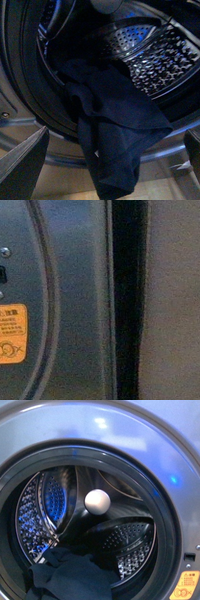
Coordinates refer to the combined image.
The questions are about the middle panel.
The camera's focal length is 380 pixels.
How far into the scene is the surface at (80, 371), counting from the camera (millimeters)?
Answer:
328
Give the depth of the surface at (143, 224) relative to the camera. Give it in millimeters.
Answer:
286
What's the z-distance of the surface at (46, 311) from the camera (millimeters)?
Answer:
306
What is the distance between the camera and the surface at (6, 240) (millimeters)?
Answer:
281
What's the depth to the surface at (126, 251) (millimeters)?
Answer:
315
